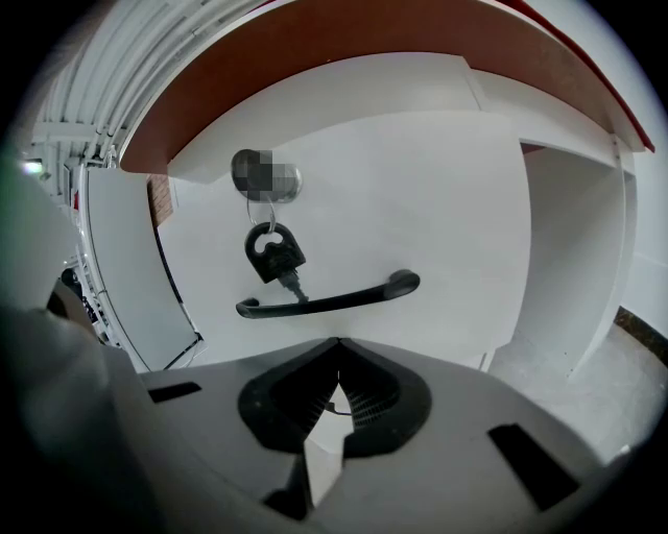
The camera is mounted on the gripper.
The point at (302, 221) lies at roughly 11 cm from the camera.
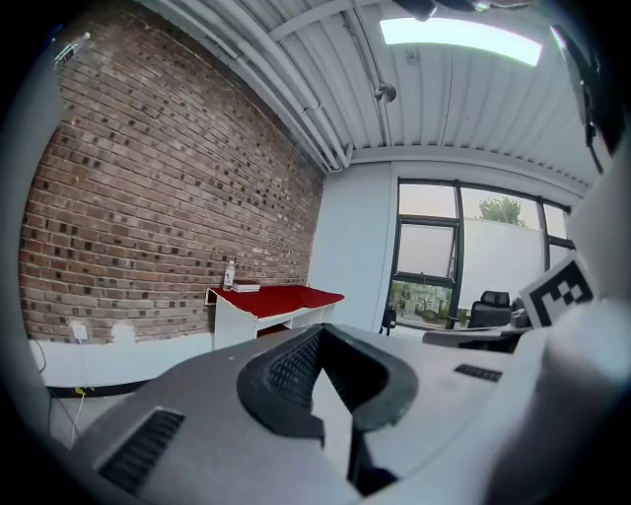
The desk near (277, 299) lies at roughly 107 cm from the camera.
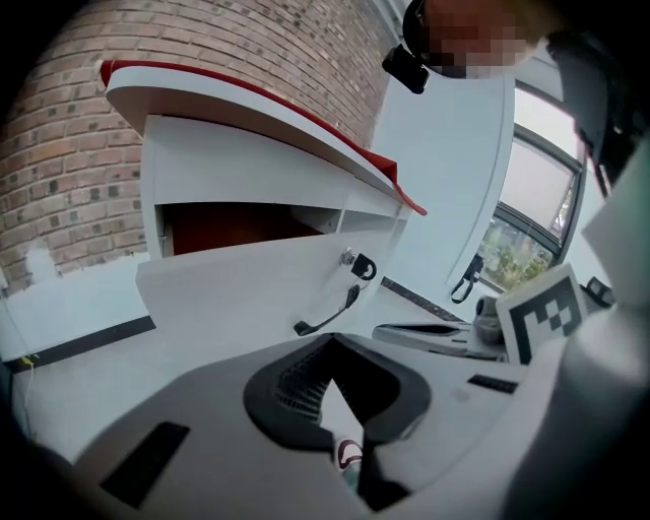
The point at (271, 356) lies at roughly 7 cm from the camera.
